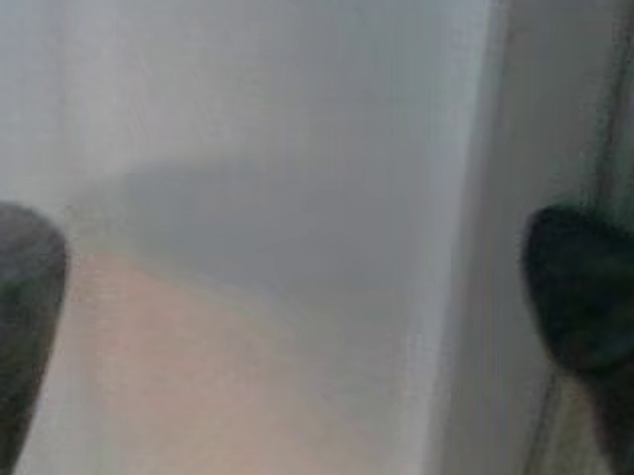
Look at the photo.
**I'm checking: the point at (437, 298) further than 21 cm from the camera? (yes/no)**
no

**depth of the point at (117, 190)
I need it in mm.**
118 mm

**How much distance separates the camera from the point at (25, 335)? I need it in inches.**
3.1 in

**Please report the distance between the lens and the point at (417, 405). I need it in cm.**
11.9 cm

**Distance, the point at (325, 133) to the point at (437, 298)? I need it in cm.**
2.7 cm

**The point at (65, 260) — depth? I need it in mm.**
93 mm

